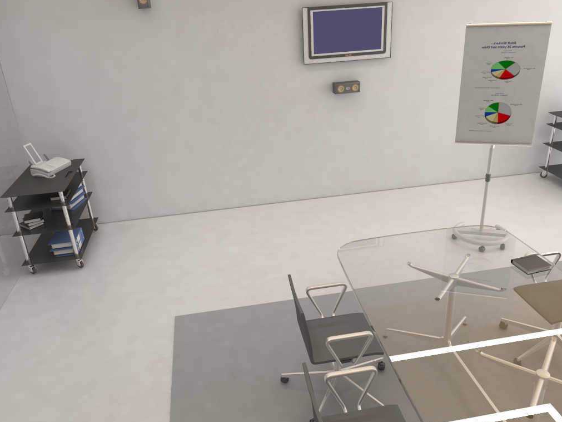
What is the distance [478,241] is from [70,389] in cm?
308

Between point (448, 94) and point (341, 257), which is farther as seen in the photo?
point (448, 94)

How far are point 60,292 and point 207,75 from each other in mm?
2699

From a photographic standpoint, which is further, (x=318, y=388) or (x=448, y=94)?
(x=448, y=94)

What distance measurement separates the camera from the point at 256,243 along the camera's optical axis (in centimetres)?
525

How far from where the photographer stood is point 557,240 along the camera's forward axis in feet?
16.3

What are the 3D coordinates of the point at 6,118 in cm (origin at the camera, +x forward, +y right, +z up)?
(504, -280, 94)

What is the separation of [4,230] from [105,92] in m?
1.76

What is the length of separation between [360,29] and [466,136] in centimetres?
177

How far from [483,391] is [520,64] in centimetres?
307

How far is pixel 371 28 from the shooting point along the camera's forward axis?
5461 millimetres

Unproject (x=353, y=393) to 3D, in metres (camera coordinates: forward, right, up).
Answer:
(3.26, 0.48, -1.21)

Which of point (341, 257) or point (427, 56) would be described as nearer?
point (341, 257)

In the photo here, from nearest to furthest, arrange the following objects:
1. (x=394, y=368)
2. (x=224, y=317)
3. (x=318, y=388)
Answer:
1. (x=394, y=368)
2. (x=318, y=388)
3. (x=224, y=317)

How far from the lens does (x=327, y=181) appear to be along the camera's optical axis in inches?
244

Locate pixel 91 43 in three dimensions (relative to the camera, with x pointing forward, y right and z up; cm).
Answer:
(511, -196, 174)

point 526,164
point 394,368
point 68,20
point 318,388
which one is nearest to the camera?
point 394,368

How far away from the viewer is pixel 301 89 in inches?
223

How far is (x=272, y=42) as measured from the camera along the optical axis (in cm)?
540

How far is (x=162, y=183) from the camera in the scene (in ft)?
19.2

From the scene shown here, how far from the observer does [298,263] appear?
4829 millimetres

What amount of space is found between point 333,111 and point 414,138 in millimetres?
1127

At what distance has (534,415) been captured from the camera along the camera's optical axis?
215 centimetres
